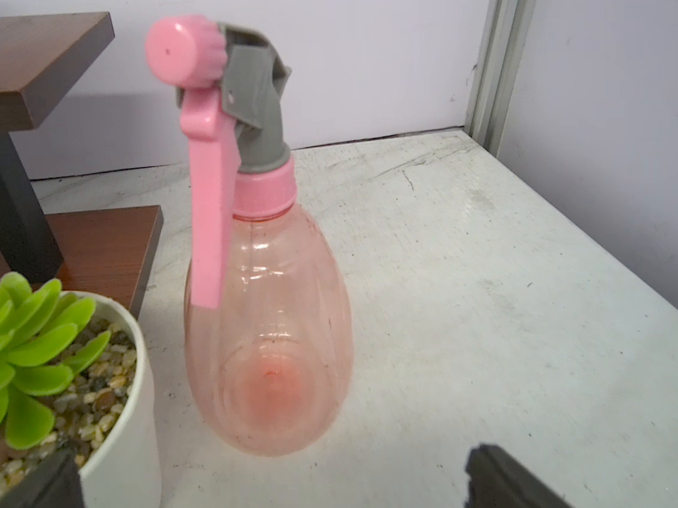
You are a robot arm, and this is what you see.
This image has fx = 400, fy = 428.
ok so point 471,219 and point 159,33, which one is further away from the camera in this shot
point 471,219
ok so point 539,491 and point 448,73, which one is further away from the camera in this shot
point 448,73
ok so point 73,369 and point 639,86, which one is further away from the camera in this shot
point 639,86
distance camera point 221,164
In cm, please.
about 10.6 centimetres
